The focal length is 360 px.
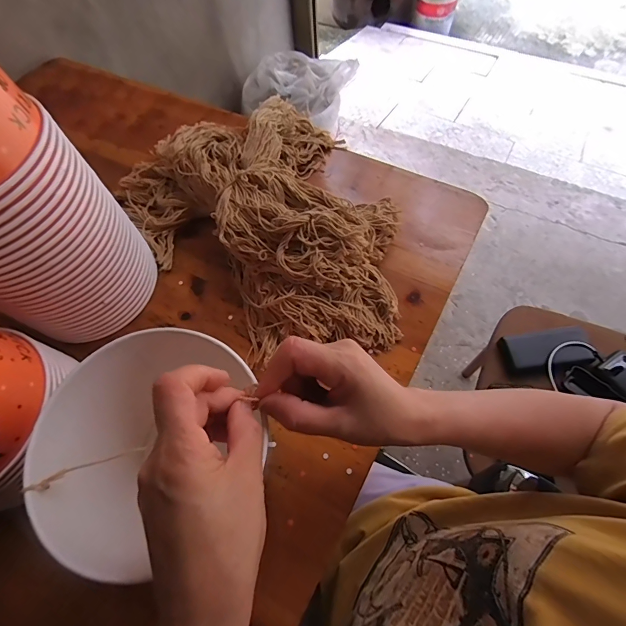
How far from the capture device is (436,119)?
171.5cm

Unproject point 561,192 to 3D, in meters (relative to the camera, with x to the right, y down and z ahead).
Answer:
(0.917, -0.445, 1.344)

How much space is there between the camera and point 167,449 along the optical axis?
0.187 meters

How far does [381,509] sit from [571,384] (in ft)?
1.420

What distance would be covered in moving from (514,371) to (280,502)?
52.0 centimetres

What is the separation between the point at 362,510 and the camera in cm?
47.7

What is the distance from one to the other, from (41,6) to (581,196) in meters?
1.638

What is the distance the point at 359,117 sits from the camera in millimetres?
1720

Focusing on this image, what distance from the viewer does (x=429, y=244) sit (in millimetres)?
467

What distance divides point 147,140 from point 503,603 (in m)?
0.711

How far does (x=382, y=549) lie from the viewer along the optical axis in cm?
41.1

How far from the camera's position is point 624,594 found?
18.7cm

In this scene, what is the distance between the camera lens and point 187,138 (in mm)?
494

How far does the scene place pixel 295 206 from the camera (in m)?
0.436

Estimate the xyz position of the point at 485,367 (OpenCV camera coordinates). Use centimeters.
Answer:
(32.8, 10.4, 69.3)

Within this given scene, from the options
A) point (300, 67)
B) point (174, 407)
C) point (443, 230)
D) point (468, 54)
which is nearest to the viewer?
point (174, 407)

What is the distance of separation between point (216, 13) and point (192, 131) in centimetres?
75.9

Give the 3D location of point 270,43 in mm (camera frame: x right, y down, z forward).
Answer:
(-144, -907, 1225)

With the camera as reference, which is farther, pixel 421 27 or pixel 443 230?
pixel 421 27

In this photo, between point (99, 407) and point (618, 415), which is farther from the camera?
point (618, 415)

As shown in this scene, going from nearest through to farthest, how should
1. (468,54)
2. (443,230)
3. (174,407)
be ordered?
(174,407)
(443,230)
(468,54)

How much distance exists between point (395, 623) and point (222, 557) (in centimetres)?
19.2

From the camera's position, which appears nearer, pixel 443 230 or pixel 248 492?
pixel 248 492
